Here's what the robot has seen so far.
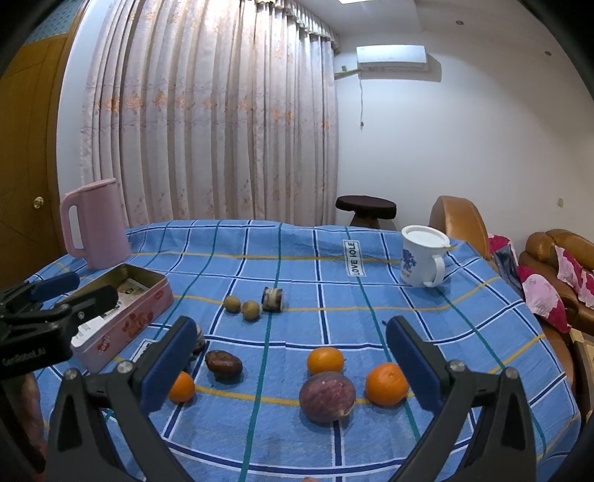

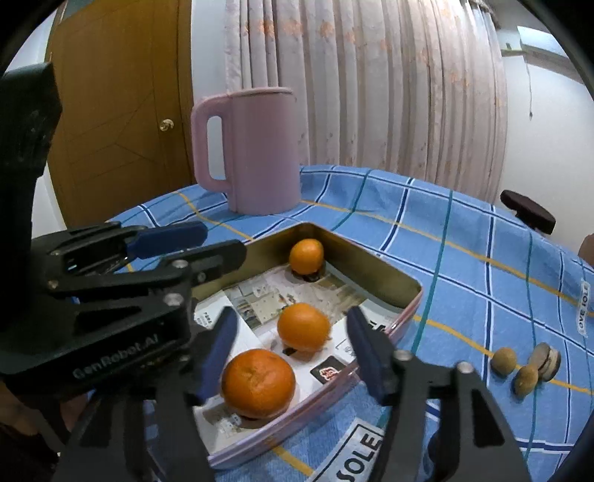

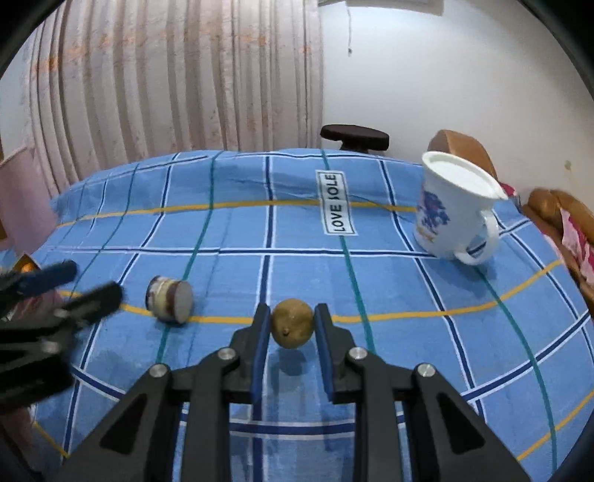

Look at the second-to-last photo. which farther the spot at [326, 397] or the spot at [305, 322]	The spot at [305, 322].
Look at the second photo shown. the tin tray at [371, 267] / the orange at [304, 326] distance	0.09 m.
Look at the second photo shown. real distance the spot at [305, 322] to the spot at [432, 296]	0.15 m.
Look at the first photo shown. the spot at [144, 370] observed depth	0.06 m.
